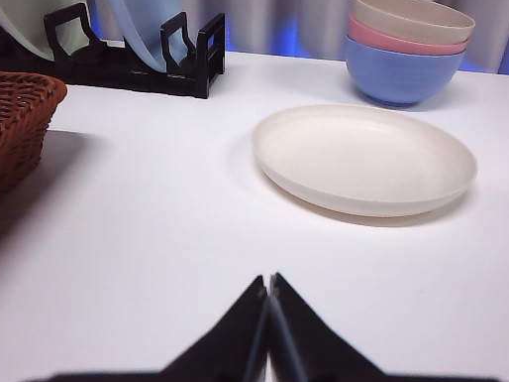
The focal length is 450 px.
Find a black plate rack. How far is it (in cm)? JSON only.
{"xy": [99, 63], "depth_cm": 57.1}
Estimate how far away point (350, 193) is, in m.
0.378
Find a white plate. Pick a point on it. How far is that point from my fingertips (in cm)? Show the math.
Where the fingertips would meet: at (268, 287), depth ≈ 13.4 cm
White plate: at (353, 160), depth ≈ 42.9 cm
Forward = object depth − fingertip depth = 42.9 − 13.4 = 29.5 cm
Right of the fingertips ≈ 8.1 cm
Down from the fingertips ≈ -6.5 cm
Total distance = √(forward² + right² + down²) = √(29.5² + 8.1² + (-6.5)²) = 31.3 cm
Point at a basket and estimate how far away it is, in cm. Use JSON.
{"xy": [14, 137], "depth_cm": 30.0}
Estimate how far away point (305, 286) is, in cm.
28.5
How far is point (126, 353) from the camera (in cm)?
23.3
